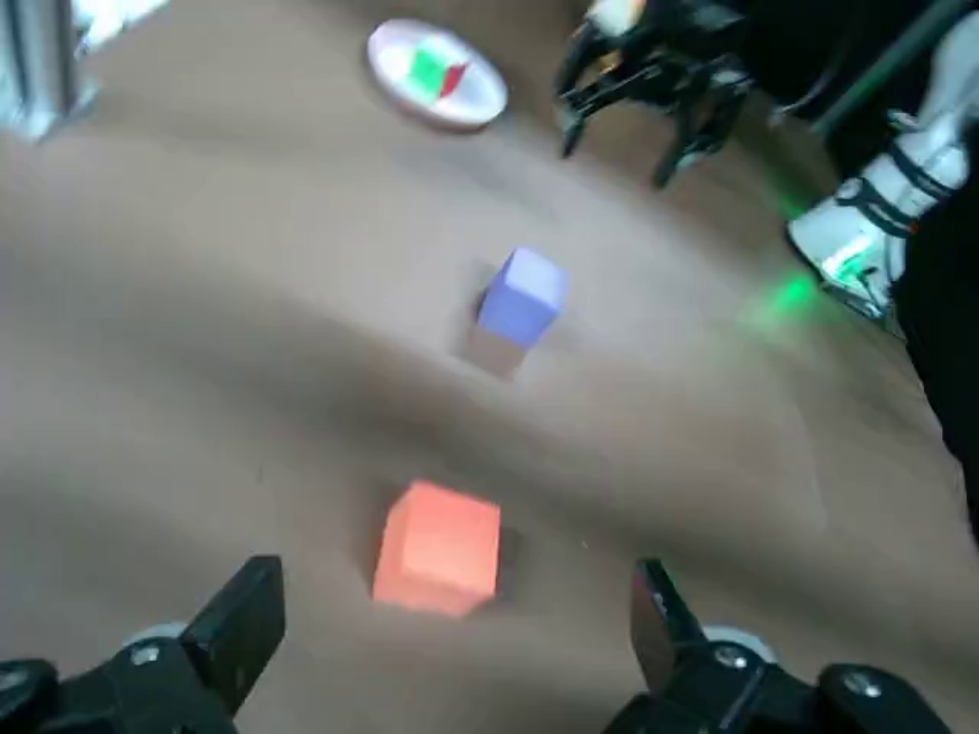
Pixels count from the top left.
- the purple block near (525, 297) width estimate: 6.8 centimetres
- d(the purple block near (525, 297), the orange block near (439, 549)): 25.3 centimetres
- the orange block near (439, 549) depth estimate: 36.7 centimetres
